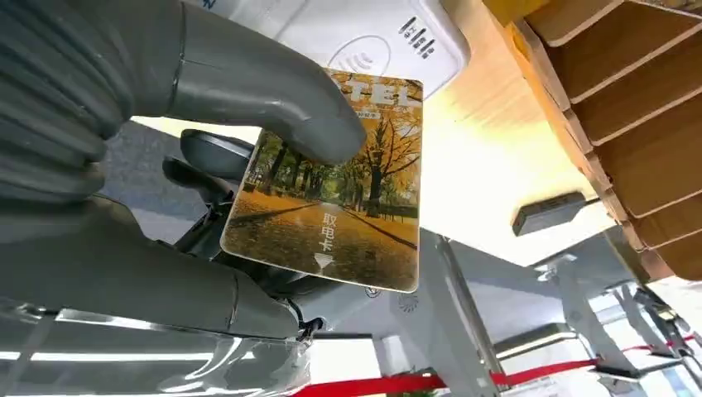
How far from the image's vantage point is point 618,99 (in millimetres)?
151

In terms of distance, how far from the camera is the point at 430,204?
0.339m

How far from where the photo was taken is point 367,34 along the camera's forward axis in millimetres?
154

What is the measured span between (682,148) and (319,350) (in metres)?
3.285

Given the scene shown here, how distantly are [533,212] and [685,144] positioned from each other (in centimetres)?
23.1

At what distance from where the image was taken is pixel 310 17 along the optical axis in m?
0.143

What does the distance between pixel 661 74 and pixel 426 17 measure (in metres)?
0.098

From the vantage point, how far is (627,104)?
14.8cm

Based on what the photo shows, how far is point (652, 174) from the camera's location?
17.2 cm

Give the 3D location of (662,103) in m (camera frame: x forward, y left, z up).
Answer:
(0.140, -0.123, 0.039)

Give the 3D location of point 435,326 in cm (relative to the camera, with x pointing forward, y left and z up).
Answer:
(131.2, -30.9, -46.0)

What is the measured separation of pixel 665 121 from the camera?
0.176 m

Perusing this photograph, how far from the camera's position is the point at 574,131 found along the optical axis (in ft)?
0.490

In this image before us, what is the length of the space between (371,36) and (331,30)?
0.018 m

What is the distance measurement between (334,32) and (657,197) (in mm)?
168

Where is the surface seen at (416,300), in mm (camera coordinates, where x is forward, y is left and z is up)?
(1389, -253, -387)

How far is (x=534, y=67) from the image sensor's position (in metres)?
0.142

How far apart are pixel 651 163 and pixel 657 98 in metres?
0.046
